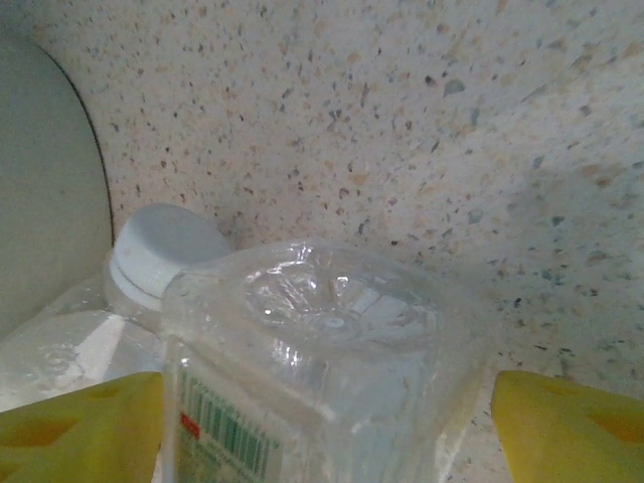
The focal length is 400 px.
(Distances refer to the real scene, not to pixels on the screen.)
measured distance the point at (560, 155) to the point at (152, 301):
11.2 cm
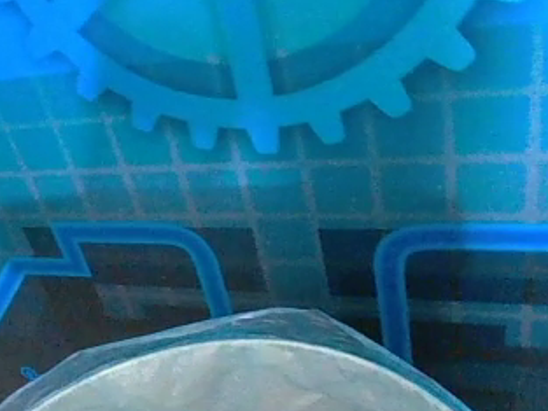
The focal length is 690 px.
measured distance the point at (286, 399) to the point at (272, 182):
12.4 cm
